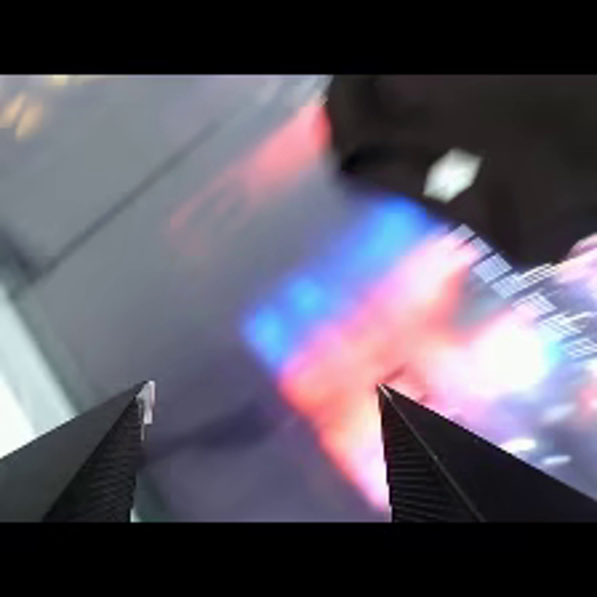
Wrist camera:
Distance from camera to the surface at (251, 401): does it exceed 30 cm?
yes
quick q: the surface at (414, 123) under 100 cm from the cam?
yes
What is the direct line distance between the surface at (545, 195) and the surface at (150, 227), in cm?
37.1 cm
